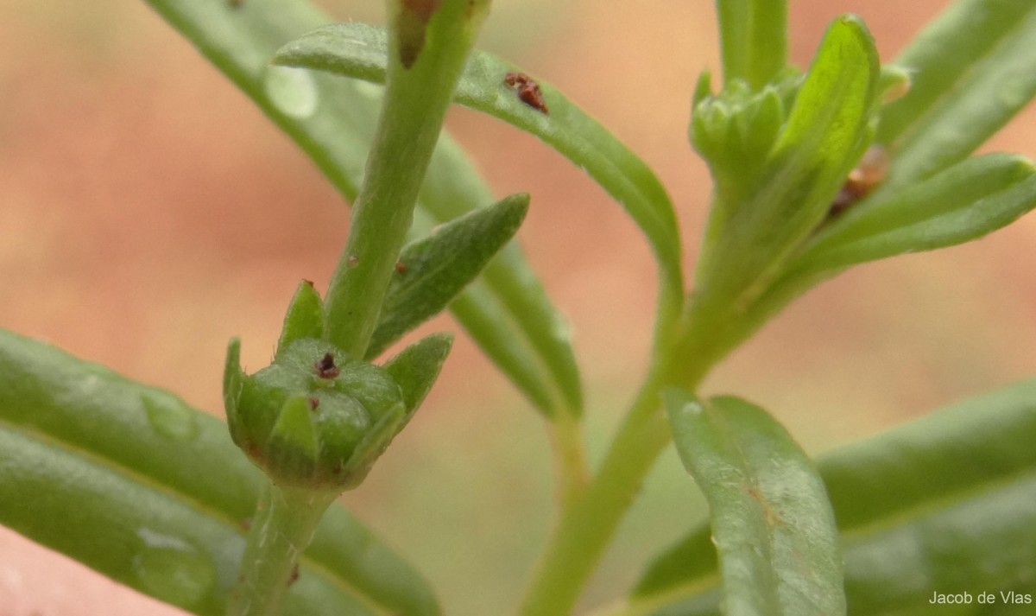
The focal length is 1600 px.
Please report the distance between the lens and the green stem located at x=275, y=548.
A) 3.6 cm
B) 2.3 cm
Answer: A
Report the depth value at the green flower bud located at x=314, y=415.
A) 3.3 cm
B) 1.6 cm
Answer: A
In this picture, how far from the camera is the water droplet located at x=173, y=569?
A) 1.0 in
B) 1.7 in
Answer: B
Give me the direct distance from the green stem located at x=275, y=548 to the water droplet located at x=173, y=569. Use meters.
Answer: 0.009 m.
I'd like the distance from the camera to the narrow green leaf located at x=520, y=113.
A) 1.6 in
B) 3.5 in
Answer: A
